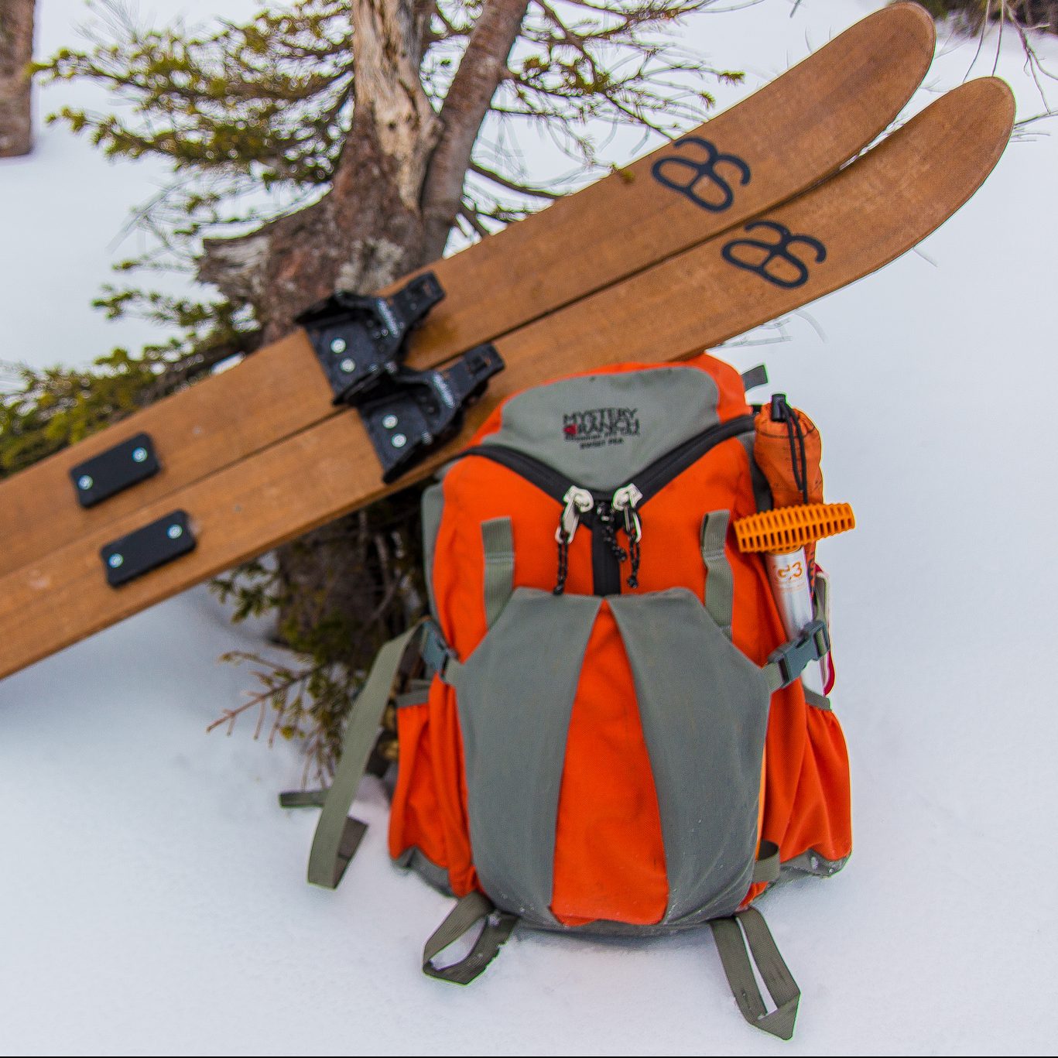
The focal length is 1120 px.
Q1. Note to self: check how much farther the black mounting plate seen at (147,548) is from the camera than the backpack seen at (606,683).
A1. 227 millimetres

Q2. Of the two, the surface at (409,188) and the backpack lid, which one is farther back?
A2. the surface at (409,188)

Q3. I want to know how far the surface at (727,288) is from the camera.
A3. 1154 millimetres

Q4. Checking: how far is the backpack lid seen at (614,416) from the backpack seen at (606,683)?
A4. 240 millimetres

Q5. What distance is the surface at (577,792) from the camera at?
A5. 931 millimetres

Q6. Tell me the distance from the viewpoint to the surface at (155,857).
A6. 1020 millimetres

Q7. Find the real distance, not the image one, between the black mounting plate seen at (147,548) and the surface at (409,188).
A7. 502 millimetres

